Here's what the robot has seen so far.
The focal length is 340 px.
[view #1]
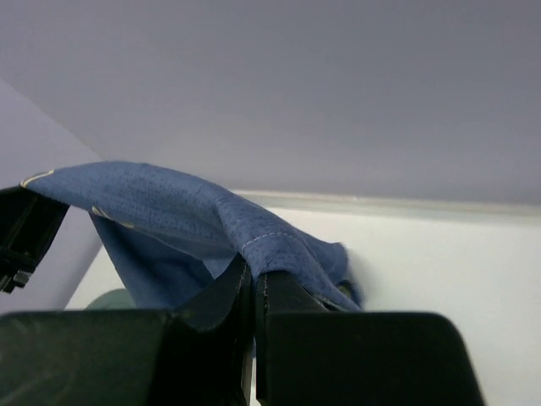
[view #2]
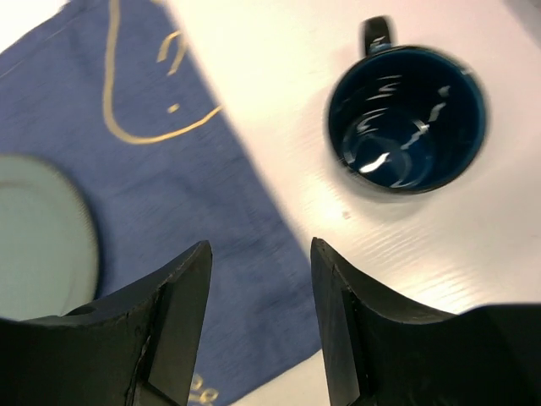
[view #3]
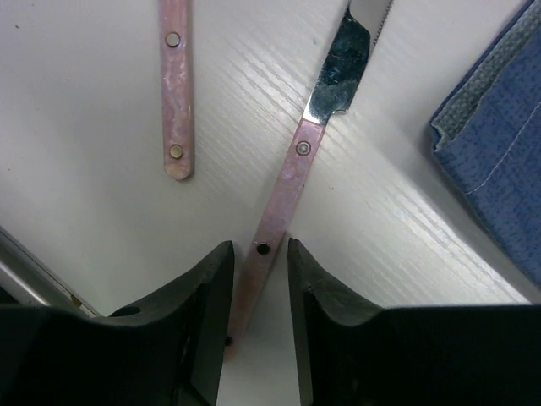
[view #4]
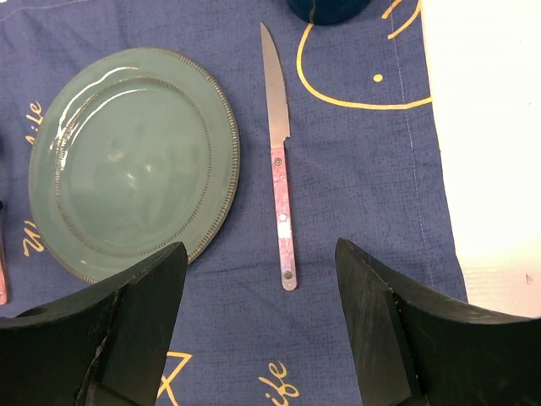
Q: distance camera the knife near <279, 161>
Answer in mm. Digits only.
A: 272
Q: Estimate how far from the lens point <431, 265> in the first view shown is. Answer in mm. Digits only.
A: 490
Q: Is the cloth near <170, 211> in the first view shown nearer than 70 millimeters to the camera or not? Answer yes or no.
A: no
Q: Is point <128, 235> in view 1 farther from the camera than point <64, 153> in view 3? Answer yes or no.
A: yes
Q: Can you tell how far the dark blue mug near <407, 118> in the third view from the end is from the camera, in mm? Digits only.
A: 256
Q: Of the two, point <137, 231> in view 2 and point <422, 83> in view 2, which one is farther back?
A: point <137, 231> in view 2
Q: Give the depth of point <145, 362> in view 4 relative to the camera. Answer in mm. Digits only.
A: 102
